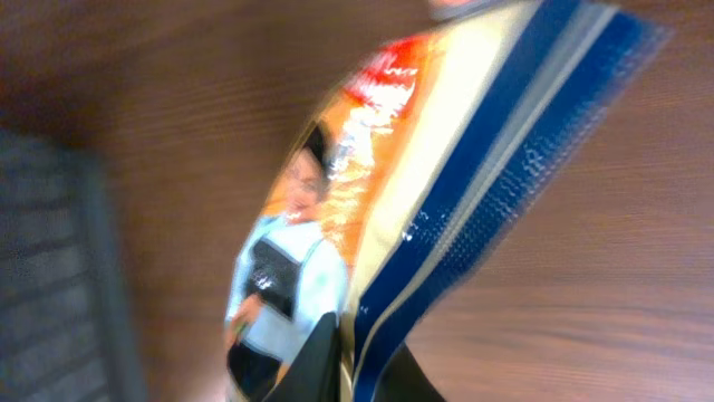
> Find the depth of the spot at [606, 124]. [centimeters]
20.6cm
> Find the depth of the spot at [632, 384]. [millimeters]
215mm
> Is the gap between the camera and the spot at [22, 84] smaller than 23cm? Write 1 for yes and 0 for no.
0
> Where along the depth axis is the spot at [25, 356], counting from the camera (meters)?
0.296m
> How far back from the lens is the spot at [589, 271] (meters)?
0.218m
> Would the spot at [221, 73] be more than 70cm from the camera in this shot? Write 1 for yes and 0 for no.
0
